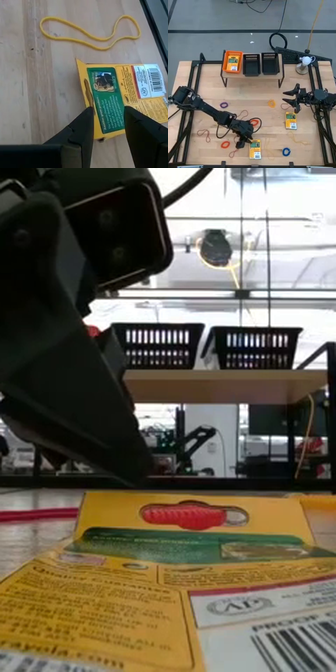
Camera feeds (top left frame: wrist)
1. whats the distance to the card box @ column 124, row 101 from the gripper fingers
4.4 cm
